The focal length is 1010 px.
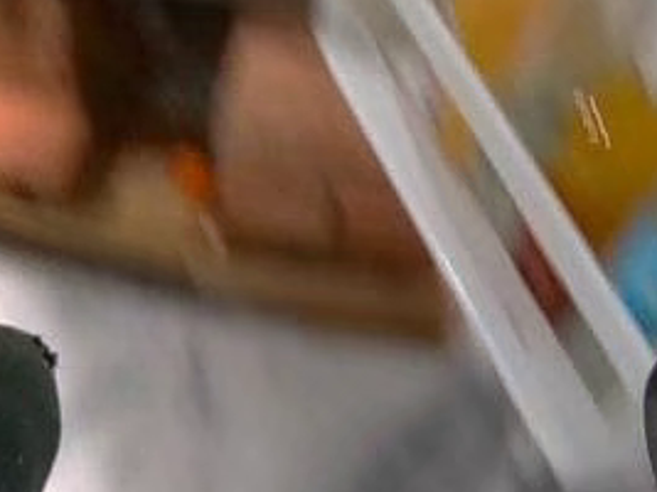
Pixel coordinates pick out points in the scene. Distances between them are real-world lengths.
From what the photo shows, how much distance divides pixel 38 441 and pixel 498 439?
752mm

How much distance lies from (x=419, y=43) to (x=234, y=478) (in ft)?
1.330

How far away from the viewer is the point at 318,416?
814 mm

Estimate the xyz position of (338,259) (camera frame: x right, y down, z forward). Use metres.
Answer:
(0.009, 0.013, 0.859)

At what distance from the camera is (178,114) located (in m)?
0.923

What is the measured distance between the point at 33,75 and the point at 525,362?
0.557 m

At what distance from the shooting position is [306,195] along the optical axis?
2.706 ft

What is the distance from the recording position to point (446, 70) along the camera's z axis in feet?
1.603

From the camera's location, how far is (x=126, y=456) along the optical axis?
2.551 feet

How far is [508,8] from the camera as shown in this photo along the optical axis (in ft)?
1.537

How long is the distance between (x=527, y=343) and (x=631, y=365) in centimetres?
10.0

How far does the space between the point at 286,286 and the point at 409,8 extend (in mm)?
399

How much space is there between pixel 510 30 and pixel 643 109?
8.5 cm

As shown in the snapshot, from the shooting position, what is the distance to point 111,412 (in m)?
0.797

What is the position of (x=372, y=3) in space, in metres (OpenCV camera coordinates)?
(0.025, -0.136, 0.577)

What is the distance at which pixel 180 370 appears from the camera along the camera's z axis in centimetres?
82.3

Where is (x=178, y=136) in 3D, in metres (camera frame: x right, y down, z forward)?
(-0.135, -0.097, 0.908)

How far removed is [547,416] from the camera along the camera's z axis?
48.6 centimetres
